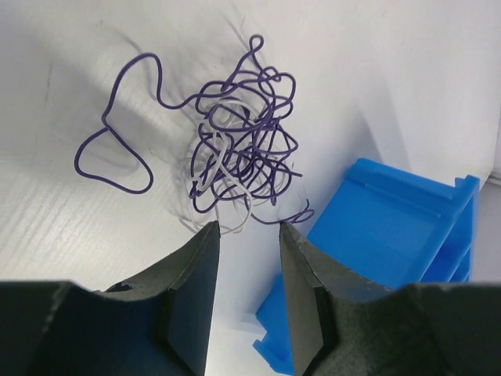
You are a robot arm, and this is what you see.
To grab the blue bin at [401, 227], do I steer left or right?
right
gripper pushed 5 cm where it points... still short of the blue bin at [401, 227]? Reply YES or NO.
YES
